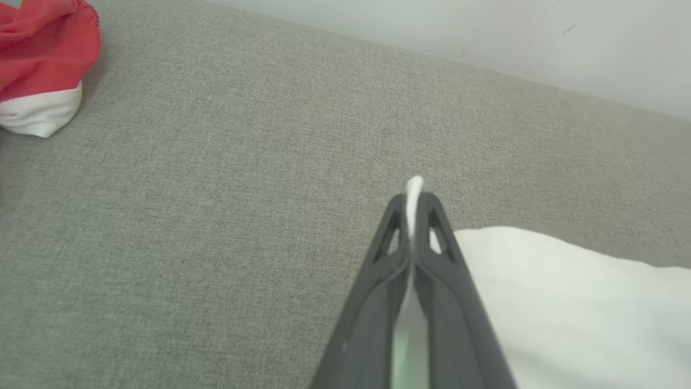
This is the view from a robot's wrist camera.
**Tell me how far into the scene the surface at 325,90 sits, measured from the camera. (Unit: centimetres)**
29.8

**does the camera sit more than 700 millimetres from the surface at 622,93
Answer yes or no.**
no

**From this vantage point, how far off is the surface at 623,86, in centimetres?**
50.8

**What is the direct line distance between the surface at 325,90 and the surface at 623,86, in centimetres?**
48.7

